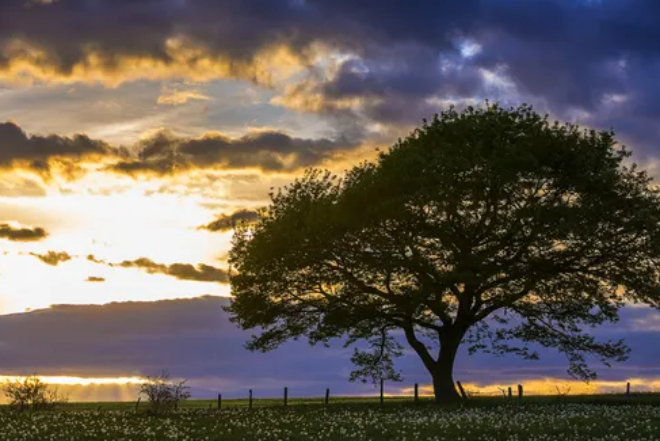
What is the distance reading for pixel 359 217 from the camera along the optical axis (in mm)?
55898

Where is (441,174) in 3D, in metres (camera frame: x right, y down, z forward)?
(6.98, -2.90, 54.19)

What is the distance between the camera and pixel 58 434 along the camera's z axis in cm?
3935

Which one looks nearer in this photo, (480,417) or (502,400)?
(480,417)

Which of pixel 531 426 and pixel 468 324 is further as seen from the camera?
pixel 468 324

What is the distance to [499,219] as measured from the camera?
5591cm

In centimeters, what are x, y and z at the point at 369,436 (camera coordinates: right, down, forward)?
(170, 934, 3744)

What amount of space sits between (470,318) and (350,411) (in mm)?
12412

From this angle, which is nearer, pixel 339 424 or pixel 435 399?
pixel 339 424

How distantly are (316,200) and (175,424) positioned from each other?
1987 centimetres

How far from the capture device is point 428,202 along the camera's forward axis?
54978mm

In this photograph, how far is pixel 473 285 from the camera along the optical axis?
57036mm

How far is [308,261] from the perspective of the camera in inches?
2297

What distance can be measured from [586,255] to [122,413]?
106 ft

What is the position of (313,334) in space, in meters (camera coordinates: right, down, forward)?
(-1.14, 7.96, 60.23)

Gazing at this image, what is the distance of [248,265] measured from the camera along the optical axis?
197 ft

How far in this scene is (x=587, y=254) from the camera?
56.5 metres

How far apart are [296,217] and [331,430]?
70.9 feet

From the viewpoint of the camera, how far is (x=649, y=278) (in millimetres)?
56894

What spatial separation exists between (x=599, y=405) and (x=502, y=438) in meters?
22.5

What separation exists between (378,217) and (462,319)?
32.7 ft
